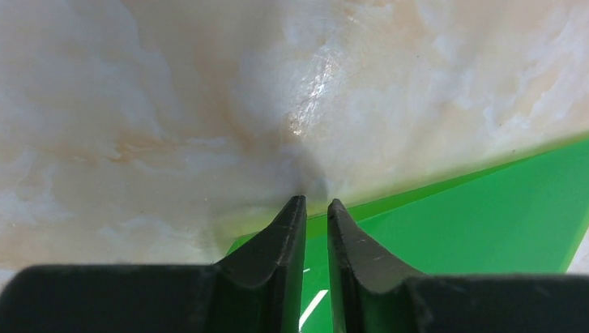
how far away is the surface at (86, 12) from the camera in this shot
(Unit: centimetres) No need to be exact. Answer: 10 centimetres
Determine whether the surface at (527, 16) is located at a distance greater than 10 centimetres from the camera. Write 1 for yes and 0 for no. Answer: 1
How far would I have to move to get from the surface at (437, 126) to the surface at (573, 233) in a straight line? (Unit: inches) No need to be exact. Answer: 7 inches
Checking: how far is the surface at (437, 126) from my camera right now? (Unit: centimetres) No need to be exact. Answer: 15 centimetres
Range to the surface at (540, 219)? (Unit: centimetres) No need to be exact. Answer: 22 centimetres
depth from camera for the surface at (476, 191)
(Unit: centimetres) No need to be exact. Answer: 18 centimetres
